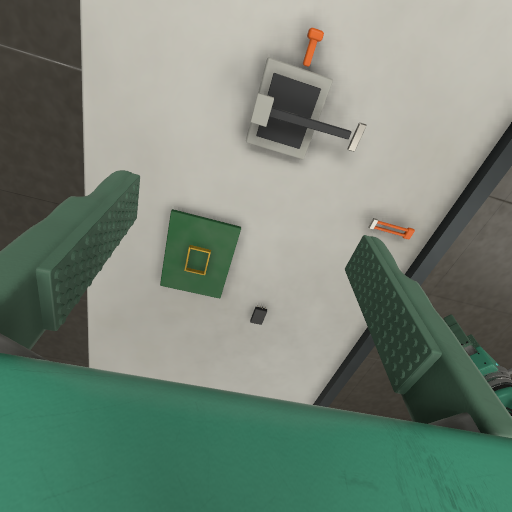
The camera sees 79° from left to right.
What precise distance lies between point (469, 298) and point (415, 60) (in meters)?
1.744

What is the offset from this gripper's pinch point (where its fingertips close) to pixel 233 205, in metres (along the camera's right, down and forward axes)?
(-0.039, -0.077, 0.410)

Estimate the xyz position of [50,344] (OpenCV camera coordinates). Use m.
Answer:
(-1.338, 0.576, 2.003)

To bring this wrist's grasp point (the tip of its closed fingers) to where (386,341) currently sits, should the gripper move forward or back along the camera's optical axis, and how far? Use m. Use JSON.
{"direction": "back", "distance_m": 0.033}

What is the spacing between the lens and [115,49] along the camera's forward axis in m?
0.426

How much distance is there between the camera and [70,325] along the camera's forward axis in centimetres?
190.3

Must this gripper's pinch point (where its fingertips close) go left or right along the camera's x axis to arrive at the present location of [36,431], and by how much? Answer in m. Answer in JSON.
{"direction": "left", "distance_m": 0.024}

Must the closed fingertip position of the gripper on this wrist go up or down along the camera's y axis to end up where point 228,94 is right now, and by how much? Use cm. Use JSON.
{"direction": "up", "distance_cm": 22.6}

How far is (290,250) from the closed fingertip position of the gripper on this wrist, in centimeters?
46.9

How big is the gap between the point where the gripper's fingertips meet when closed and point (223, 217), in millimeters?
432

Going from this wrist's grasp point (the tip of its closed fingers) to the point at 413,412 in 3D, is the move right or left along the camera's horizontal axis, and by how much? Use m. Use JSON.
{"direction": "right", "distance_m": 0.051}

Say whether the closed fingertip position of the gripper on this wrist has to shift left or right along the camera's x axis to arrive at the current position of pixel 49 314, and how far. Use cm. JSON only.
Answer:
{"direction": "left", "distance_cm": 5.3}

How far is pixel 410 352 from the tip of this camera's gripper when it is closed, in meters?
0.083

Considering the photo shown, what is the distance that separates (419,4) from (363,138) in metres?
0.171

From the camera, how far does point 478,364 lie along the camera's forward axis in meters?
0.684

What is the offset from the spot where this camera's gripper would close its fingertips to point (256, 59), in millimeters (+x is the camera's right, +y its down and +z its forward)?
(3, -262, 286)

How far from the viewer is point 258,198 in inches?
21.58

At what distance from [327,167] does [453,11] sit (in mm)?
247

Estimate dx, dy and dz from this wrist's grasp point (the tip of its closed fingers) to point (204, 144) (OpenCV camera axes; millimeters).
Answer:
(-81, -166, 351)

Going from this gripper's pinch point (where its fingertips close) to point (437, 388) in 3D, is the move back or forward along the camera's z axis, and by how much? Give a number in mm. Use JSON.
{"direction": "back", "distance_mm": 56}
